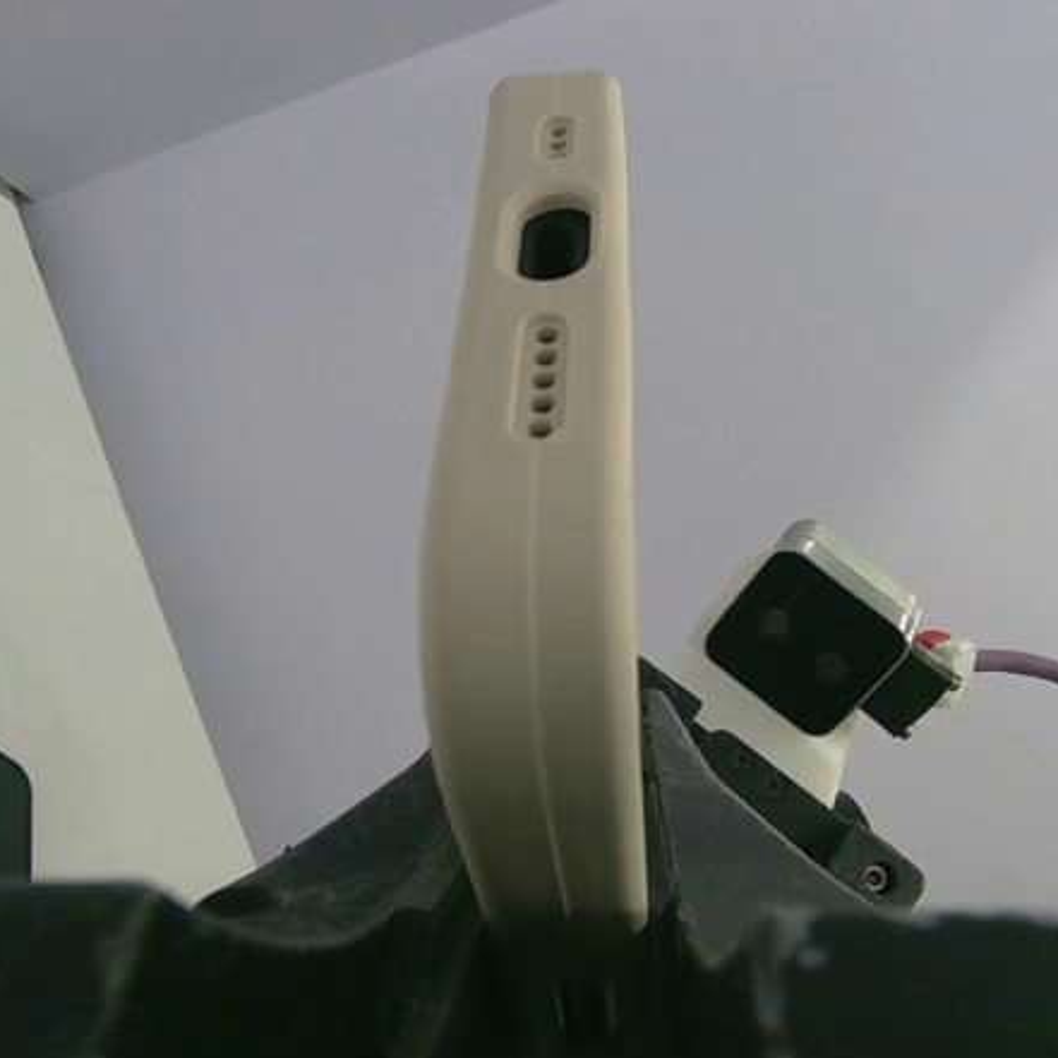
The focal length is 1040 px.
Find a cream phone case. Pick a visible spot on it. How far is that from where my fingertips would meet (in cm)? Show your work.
Where the fingertips would meet: at (582, 707), depth ≈ 14.9 cm
Cream phone case: at (529, 574), depth ≈ 6.5 cm
Forward = object depth - fingertip depth = 6.5 - 14.9 = -8.4 cm
Right of the fingertips ≈ 0.0 cm
Down from the fingertips ≈ -1.8 cm
Distance = √(forward² + right² + down²) = √((-8.4)² + 0.0² + (-1.8)²) = 8.6 cm
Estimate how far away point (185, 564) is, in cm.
80.4
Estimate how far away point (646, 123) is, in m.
0.829
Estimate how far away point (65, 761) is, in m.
0.568
